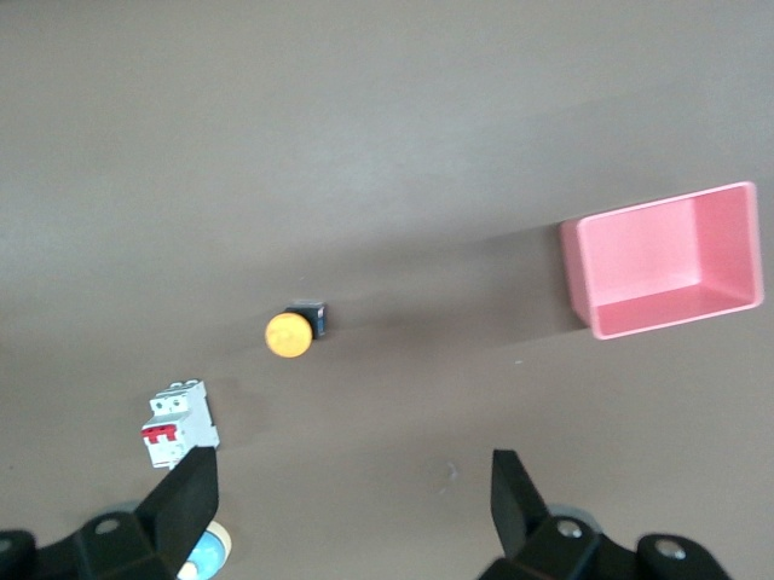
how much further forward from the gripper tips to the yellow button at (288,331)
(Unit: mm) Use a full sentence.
Depth-wise, along the approach, the yellow button at (288,331) lies in front of the fingers by 241 mm.
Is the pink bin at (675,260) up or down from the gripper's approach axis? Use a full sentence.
In the gripper's frame, the vertical direction toward the pink bin at (675,260) is up.
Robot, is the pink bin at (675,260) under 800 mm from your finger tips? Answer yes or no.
Yes.
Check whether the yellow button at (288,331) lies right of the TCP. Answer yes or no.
No.
